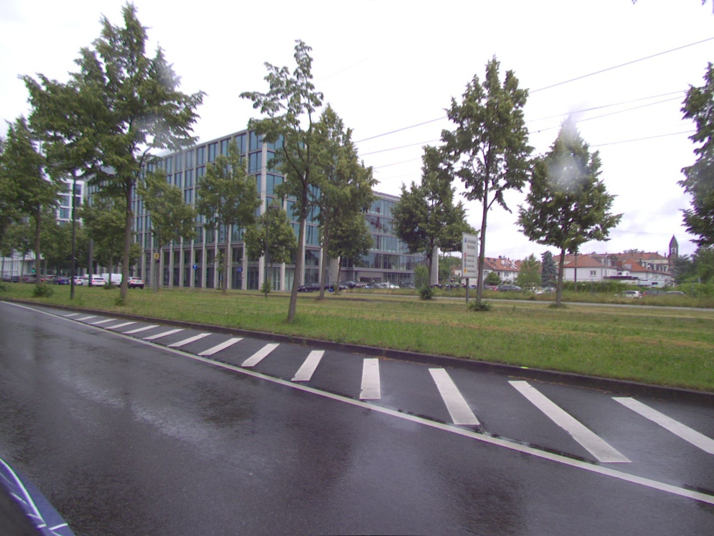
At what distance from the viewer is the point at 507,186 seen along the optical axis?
19.5 m

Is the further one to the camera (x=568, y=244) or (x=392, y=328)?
(x=568, y=244)

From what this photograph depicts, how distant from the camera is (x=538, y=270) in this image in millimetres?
57839

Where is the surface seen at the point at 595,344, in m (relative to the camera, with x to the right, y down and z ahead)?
(4.73, 1.46, 8.62)

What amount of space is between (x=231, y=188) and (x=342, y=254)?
11.7m

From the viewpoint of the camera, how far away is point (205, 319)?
12362 millimetres

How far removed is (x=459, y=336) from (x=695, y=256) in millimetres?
74910

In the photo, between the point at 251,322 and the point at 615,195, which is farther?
the point at 615,195

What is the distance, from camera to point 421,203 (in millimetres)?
34543

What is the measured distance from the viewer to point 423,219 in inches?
1344

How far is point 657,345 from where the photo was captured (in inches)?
340

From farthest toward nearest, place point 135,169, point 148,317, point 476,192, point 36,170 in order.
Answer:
point 36,170 → point 476,192 → point 135,169 → point 148,317

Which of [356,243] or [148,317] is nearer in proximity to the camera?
[148,317]

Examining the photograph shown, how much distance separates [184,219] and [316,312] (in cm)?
2695

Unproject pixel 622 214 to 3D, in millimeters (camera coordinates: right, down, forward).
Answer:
(16582, -3246, 27159)

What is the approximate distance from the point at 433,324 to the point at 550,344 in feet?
13.2

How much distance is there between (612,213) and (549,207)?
12.6 feet

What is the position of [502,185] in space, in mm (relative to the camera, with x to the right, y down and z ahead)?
(6595, -3640, 19870)

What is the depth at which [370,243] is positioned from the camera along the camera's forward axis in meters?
41.6

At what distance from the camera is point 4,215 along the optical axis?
3157 centimetres

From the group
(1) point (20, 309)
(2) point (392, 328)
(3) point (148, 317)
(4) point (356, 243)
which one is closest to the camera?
(2) point (392, 328)

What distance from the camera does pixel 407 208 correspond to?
34.5 metres

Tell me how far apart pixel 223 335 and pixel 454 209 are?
1107 inches
